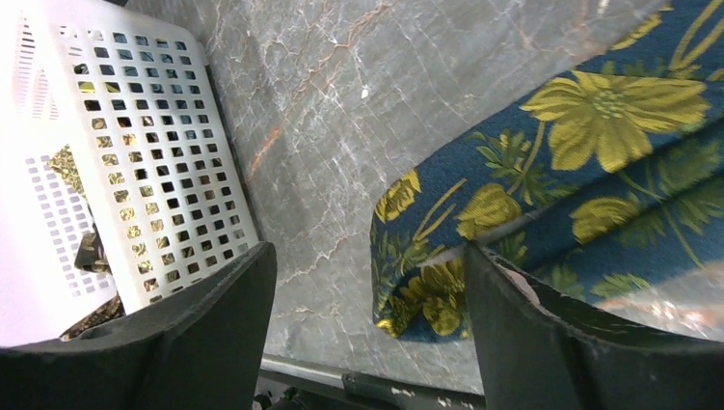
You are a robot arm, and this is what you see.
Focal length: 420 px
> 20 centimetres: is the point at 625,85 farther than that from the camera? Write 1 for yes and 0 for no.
0
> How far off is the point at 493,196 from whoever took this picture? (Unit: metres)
About 0.157 metres
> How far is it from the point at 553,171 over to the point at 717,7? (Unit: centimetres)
About 6.2 centimetres
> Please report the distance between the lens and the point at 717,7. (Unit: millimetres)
About 109 millimetres
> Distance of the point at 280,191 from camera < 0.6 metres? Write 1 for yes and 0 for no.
1
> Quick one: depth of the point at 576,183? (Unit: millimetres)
About 139 millimetres
